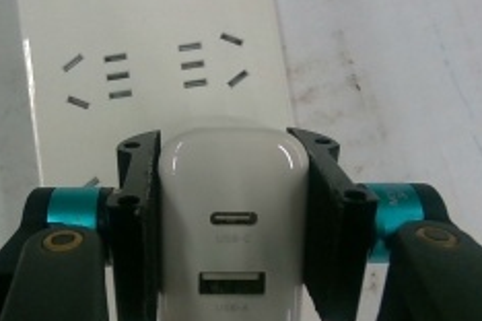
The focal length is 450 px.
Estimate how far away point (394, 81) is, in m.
0.18
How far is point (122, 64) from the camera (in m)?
0.15
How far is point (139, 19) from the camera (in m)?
0.15
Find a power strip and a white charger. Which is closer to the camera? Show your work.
Power strip: at (149, 21), depth: about 15.0 cm
White charger: at (231, 167), depth: about 9.0 cm
Depths: 9.0 < 15.0
Closer to the camera: white charger
